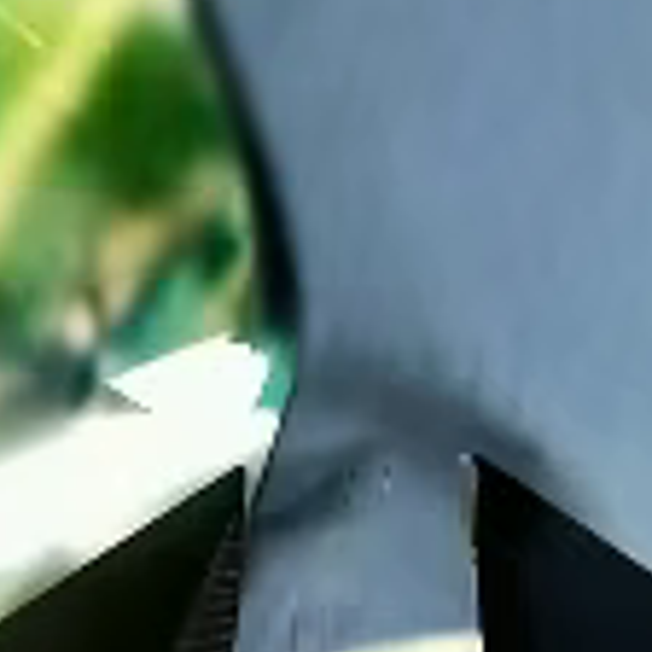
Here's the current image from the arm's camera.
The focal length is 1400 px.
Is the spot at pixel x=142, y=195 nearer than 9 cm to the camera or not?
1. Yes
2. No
2.
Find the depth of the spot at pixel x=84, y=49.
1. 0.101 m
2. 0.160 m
2.
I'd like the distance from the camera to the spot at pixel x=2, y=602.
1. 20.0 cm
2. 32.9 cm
1.
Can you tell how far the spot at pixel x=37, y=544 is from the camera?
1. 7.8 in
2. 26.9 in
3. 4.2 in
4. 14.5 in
1.
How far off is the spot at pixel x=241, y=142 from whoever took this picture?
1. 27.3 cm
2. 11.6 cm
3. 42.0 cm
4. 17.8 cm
4.
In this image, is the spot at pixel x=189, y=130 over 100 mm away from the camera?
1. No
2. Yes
2.
